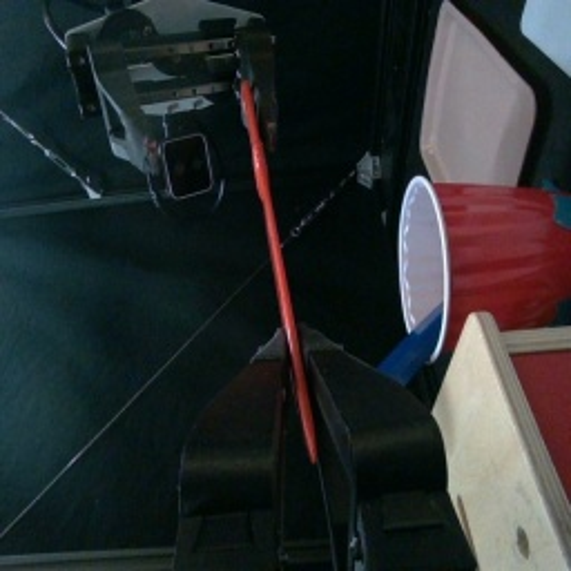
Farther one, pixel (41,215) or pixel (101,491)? pixel (41,215)
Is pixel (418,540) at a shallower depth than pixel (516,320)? Yep
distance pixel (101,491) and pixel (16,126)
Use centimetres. 67.4
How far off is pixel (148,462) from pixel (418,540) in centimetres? 56.8
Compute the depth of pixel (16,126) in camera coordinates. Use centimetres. 80.1
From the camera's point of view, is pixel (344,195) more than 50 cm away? Yep
